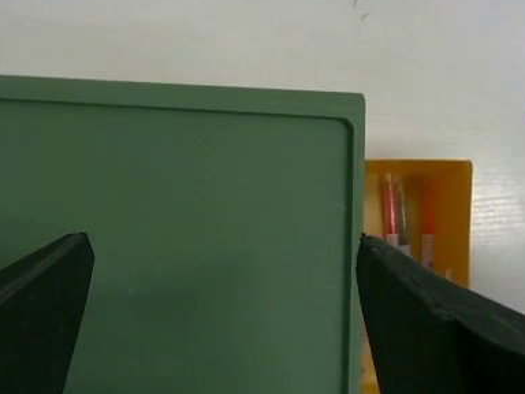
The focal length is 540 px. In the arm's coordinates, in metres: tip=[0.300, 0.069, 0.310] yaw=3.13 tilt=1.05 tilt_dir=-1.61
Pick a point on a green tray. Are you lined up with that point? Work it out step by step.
Green tray: at (212, 391)
Where the gripper would land if lowered vertically: (220, 258)
Offset right in the picture ≈ -0.004 m
Offset up in the picture ≈ -0.057 m
Picture right, in the arm's axes = (cos(yaw), sin(yaw)) = (cos(3.13), sin(3.13)) = (-1.000, 0.012)
Picture up, in the arm's axes = (-sin(yaw), cos(yaw)) = (-0.012, -1.000)
Move = offset right × picture right + offset up × picture up = -0.004 × (-1.000, 0.012) + (-0.057) × (-0.012, -1.000) = (0.005, 0.057) m
Goal = tip + move = (0.300, 0.069) + (0.005, 0.057) = (0.305, 0.126) m
Length of the move = √(0.005² + 0.057²) = 0.057 m
Lined up (within 0.02 m)? 0.057 ≥ 0.02, so no
